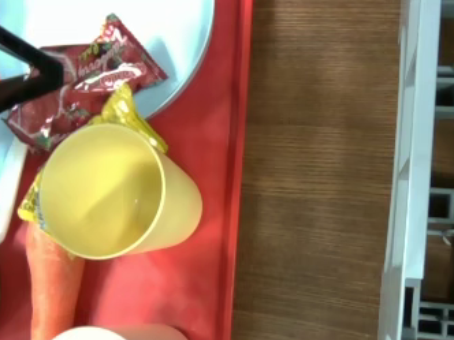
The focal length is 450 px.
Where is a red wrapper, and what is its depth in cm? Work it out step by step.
Position in the image: (110, 63)
Endpoints: (7, 122), (138, 42)
Span in the image = √((138 − 7)² + (122 − 42)²) = 153 px
Actual span ≈ 10.8 cm
Distance from the camera = focal length × actual span / span in the image = 450 × 10.8 / 153 = 31.8 cm
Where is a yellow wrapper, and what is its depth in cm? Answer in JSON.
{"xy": [119, 112], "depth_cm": 29.2}
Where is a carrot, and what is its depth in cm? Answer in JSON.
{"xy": [55, 266], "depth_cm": 30.1}
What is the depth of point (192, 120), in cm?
32.7
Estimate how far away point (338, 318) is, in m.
0.30
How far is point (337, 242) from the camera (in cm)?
30.2
